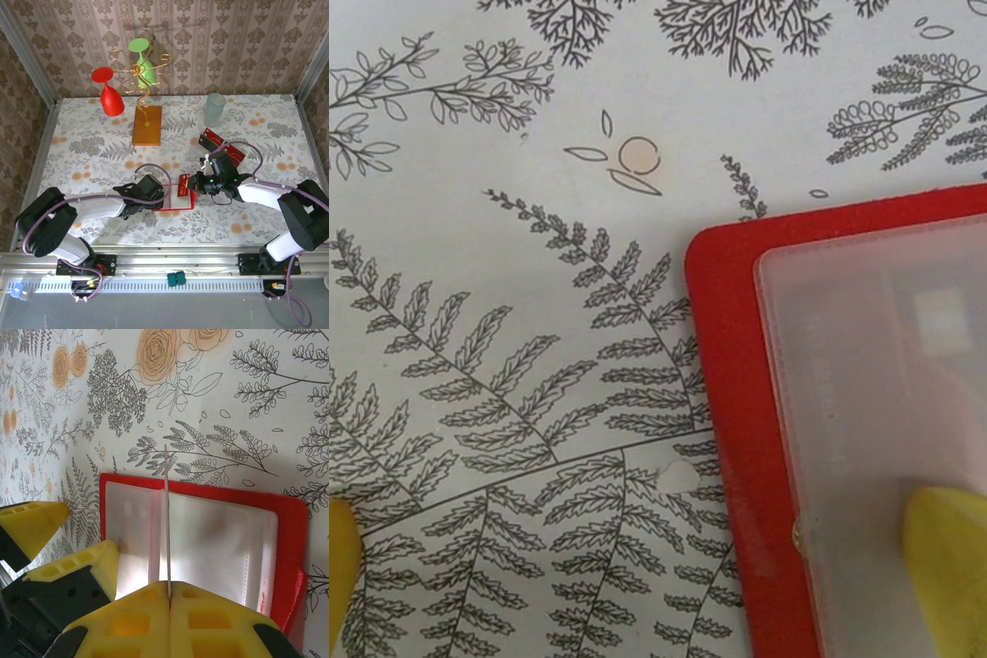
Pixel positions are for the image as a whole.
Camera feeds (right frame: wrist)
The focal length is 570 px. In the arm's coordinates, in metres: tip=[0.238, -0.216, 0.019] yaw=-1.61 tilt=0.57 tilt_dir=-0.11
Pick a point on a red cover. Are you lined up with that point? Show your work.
Red cover: pixel (724, 401)
Spot straight below the gripper: (626, 515)
Offset right in the image ≈ 0.016 m
Offset up in the image ≈ 0.020 m
Image right, in the arm's axes = (cos(yaw), sin(yaw)) = (cos(-1.61), sin(-1.61)) = (-0.039, -0.999)
Image up, in the arm's axes = (-sin(yaw), cos(yaw)) = (0.999, -0.039)
Move = offset right × image right + offset up × image up = 0.016 × (-0.039, -0.999) + 0.020 × (0.999, -0.039) = (0.019, -0.017) m
New position = tip + move = (0.238, -0.216) + (0.019, -0.017) = (0.257, -0.233) m
Length of the move = √(0.019² + (-0.017)²) = 0.025 m
Lined up (within 0.02 m)? 0.025 ≥ 0.02, so no
